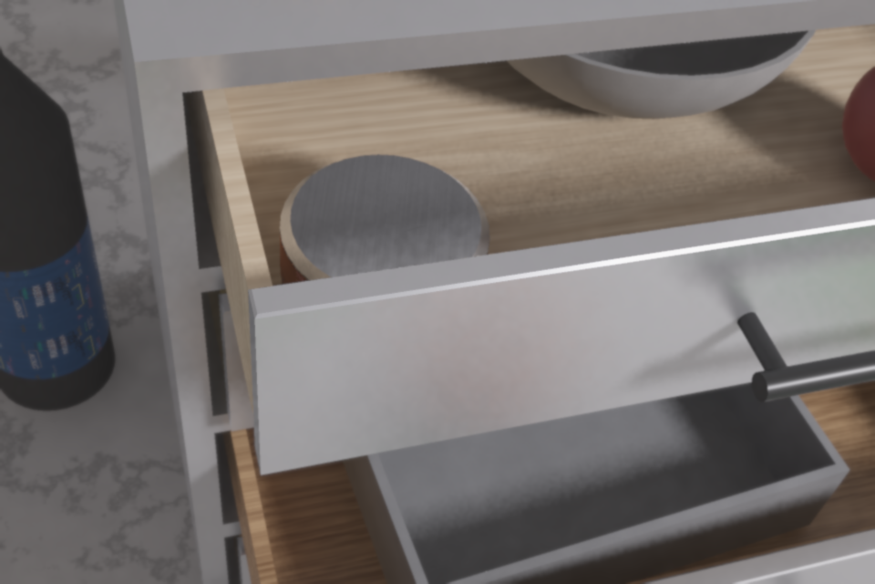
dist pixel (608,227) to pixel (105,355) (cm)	45.9
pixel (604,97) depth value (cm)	50.0
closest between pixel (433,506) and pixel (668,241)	pixel (668,241)
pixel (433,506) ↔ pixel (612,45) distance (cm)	31.6
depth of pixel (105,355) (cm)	81.6
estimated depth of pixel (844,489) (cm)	68.5
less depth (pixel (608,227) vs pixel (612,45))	pixel (612,45)
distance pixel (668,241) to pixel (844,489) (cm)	38.7
